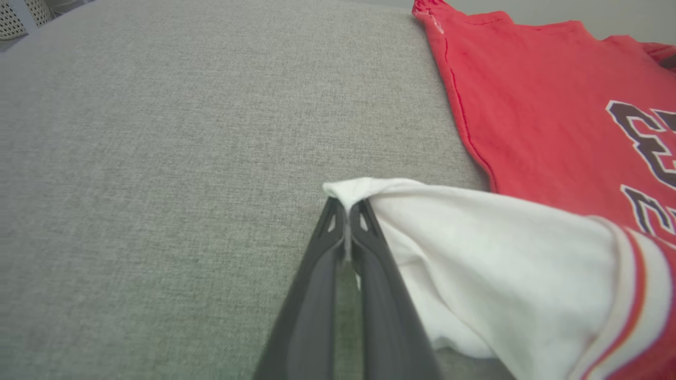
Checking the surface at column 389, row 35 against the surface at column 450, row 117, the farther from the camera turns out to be the surface at column 389, row 35.
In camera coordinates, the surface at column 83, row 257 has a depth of 10.7 centimetres.
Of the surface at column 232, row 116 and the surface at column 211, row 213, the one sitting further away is the surface at column 232, row 116.
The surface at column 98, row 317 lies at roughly 9.6 centimetres from the camera.
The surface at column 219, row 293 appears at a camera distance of 10.3 centimetres.
